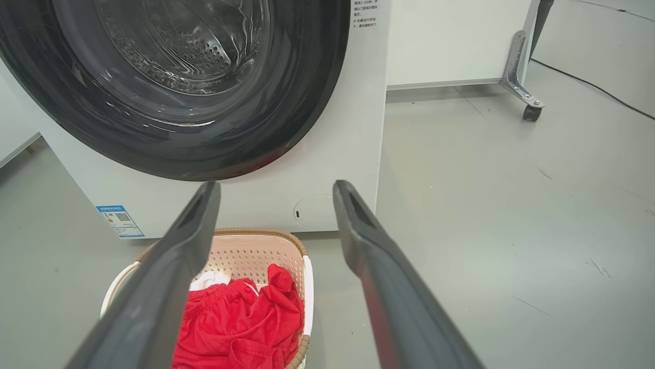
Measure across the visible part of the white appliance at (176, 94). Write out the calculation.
Real size ≈ 62.5 cm
Edge pixels: (19, 94), (384, 94)
Size in pixels = 384 - 19 = 365 px
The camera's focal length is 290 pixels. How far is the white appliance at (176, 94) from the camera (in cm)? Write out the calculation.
Depth = focal length * real size / size in pixels = 290 * 62.5 / 365 = 49.7 cm
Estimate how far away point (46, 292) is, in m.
0.642
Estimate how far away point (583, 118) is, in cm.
89.6
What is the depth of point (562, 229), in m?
0.587
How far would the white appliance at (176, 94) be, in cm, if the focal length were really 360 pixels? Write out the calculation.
Depth = focal length * real size / size in pixels = 360 * 62.5 / 365 = 61.6 cm
